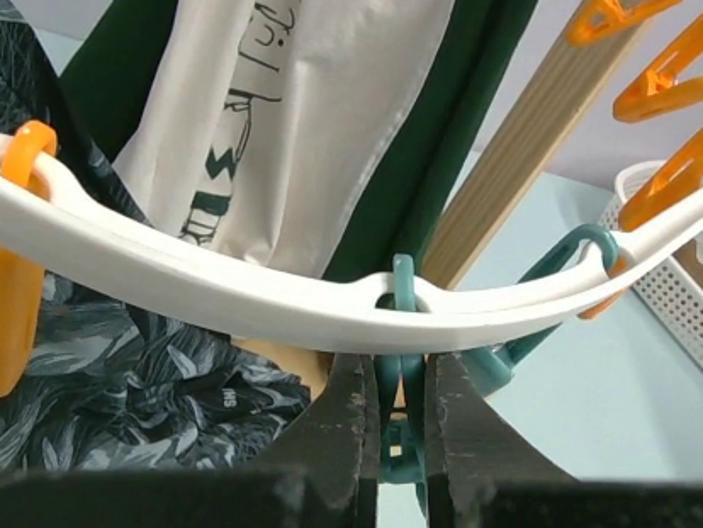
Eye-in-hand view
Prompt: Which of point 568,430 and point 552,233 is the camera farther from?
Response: point 552,233

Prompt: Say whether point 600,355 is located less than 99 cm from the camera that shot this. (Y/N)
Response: Y

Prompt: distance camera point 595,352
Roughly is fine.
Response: 76 cm

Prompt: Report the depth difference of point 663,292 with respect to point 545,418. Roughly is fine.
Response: 17 cm

